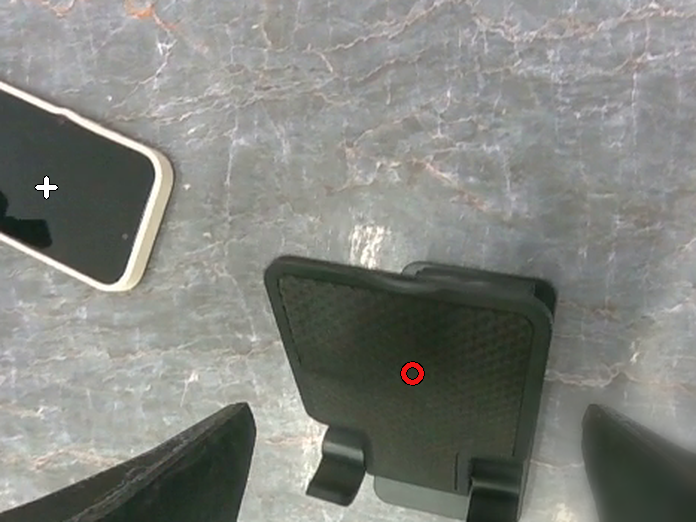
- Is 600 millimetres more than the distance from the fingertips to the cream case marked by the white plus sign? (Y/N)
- Y
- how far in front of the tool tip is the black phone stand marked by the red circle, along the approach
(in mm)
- around 7 millimetres
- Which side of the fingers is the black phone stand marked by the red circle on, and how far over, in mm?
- left 1 millimetre
